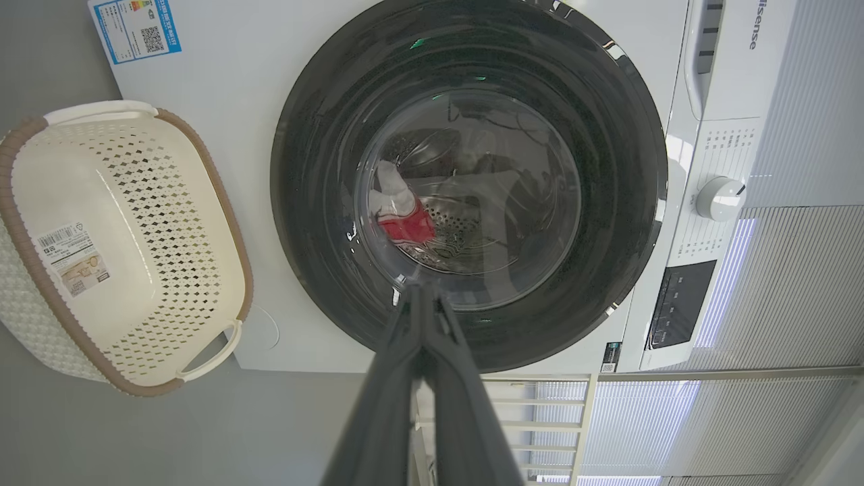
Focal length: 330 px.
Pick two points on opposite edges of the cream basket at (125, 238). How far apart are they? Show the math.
Real size ≈ 27.8 cm
Opposite edges: (125, 100), (125, 391)
Size in pixels = 391 - 100 = 291 px
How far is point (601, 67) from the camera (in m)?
0.294
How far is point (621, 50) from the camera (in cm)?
29.0
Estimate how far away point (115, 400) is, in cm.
39.0
